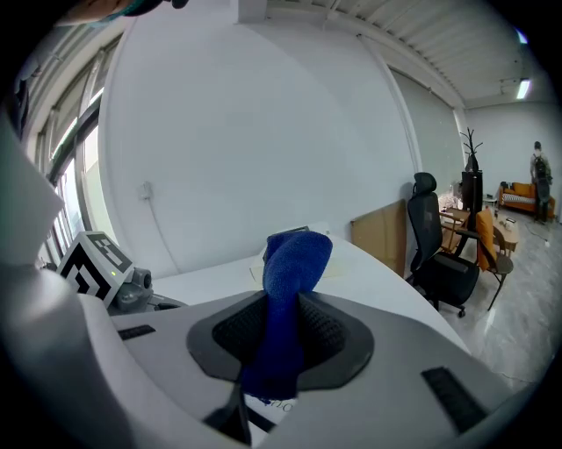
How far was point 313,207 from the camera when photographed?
0.684 metres

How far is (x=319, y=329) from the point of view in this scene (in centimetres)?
6.6

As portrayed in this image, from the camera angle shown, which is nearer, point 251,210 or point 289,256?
point 289,256

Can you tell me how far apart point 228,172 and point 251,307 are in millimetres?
624

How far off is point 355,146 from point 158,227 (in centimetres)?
120.6

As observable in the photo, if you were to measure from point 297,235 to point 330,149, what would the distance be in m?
0.714

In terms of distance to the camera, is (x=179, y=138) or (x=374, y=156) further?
(x=374, y=156)

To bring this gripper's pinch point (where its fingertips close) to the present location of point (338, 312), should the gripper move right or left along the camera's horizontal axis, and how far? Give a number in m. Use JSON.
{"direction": "right", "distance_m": 0.038}

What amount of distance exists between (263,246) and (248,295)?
58.1 cm

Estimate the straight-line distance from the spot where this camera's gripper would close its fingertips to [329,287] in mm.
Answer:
226

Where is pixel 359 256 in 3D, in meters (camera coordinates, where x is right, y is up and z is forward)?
(0.223, -0.094, 0.344)

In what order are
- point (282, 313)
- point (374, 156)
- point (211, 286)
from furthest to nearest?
point (374, 156), point (211, 286), point (282, 313)

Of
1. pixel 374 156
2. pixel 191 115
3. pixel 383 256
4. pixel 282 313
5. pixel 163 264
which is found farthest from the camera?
pixel 383 256

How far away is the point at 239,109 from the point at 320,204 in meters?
0.652

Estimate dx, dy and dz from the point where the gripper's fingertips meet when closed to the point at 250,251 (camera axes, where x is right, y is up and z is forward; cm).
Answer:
(-15.1, -8.8, 55.3)

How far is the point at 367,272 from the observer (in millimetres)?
276

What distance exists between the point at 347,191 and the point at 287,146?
16.40 inches

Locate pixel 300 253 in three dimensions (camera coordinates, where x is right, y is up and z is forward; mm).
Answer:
(17, -26, 113)

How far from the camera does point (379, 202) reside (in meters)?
0.772

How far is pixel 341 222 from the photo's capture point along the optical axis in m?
0.734

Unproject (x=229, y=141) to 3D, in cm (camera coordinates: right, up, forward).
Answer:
(-24.8, 39.2, 55.0)

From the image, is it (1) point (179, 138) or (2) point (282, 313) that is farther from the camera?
(1) point (179, 138)

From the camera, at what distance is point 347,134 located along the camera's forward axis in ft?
2.124

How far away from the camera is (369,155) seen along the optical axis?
2.294 feet

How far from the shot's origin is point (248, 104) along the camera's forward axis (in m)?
0.526

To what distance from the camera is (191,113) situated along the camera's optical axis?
481 mm

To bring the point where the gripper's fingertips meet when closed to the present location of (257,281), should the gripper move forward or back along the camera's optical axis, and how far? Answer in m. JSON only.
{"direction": "forward", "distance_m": 0.258}
